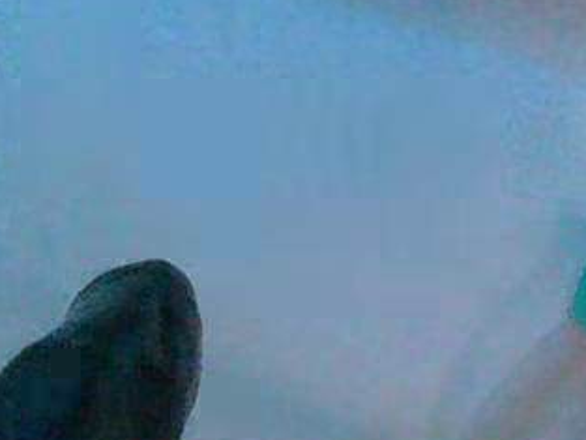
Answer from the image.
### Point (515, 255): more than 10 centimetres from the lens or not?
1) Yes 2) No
1

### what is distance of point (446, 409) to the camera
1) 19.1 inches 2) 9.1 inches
2

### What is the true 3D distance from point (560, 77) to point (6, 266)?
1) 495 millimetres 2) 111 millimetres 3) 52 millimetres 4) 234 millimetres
4

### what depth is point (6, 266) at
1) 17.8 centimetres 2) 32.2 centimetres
2

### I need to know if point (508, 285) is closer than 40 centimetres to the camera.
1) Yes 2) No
1

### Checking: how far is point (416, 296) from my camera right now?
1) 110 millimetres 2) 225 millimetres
2

